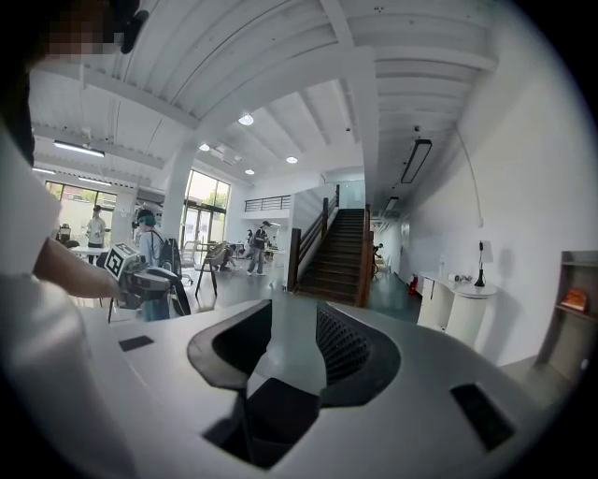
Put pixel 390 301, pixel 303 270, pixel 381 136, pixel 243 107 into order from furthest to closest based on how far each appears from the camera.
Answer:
pixel 303 270, pixel 390 301, pixel 381 136, pixel 243 107

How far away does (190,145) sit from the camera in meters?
1.747

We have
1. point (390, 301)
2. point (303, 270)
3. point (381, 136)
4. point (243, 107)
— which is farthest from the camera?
point (303, 270)

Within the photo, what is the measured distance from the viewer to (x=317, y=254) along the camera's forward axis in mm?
3756

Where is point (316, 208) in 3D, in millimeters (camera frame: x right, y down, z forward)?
(596, -798, 4066)

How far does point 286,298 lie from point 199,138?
3026 mm

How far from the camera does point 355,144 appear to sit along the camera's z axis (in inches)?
227.59

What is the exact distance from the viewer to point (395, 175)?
2529 millimetres

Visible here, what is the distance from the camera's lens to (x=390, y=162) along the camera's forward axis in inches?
85.25

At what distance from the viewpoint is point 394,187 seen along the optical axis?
3044mm

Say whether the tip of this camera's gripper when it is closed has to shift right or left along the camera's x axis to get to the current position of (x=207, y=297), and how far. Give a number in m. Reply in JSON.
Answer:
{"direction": "left", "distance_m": 1.494}

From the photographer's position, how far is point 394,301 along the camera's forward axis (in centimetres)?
228.8

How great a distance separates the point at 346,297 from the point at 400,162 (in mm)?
2744

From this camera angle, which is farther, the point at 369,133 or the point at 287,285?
the point at 287,285

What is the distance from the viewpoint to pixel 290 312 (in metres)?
2.022

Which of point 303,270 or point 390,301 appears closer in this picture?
point 390,301

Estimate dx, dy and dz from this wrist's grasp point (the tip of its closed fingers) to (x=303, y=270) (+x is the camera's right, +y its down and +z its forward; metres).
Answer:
(0.174, 0.758, 3.072)

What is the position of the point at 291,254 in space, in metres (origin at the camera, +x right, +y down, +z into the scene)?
(-0.096, 0.386, 2.773)

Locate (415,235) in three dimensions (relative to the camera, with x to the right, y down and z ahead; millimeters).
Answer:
(3094, -3, 3030)

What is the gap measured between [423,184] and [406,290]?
8.365 feet

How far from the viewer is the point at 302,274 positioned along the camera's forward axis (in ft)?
10.245

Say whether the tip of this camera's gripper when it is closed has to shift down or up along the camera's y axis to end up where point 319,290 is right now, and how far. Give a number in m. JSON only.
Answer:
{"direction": "down", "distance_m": 1.081}

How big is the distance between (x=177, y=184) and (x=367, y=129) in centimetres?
269.9

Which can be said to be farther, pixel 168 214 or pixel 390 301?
pixel 390 301

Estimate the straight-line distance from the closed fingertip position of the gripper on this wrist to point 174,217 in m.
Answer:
2.440

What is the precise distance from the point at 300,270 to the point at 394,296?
218.6 centimetres

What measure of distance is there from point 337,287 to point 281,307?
1.254 m
